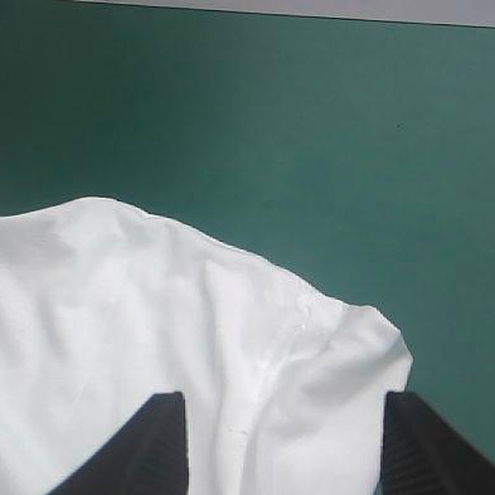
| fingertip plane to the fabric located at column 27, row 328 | 264 millimeters |
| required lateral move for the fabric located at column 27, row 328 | Left |
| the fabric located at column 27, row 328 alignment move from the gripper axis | 162 millimeters left and 104 millimeters down |
